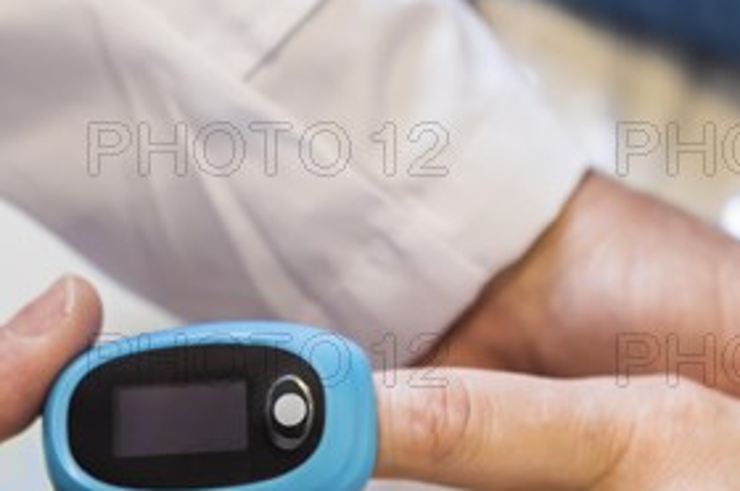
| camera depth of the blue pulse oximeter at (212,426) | 15.6 in |
